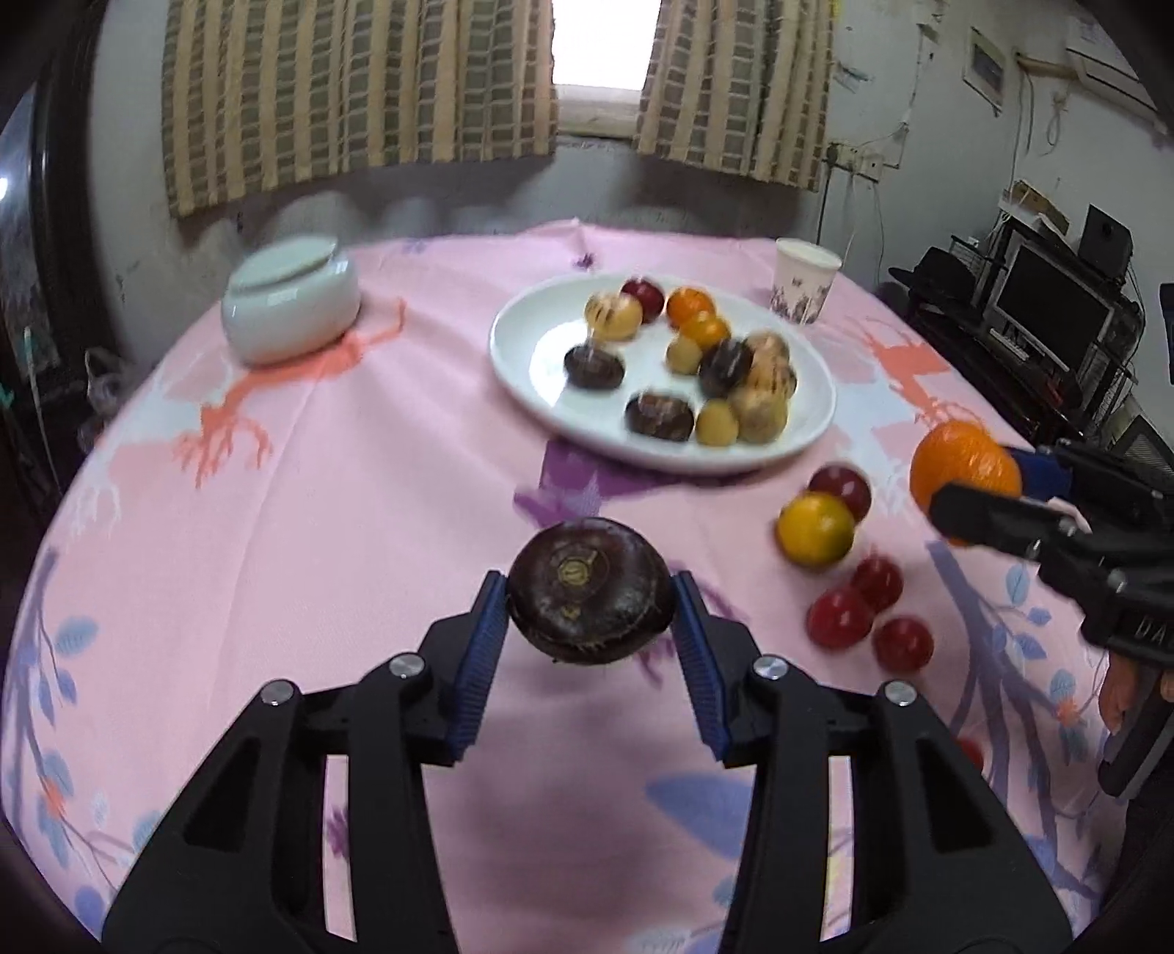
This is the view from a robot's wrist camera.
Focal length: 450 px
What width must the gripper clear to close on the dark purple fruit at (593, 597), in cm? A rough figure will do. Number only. 4
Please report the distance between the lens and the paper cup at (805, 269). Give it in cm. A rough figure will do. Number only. 37
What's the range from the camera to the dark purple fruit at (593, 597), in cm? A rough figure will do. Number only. 10
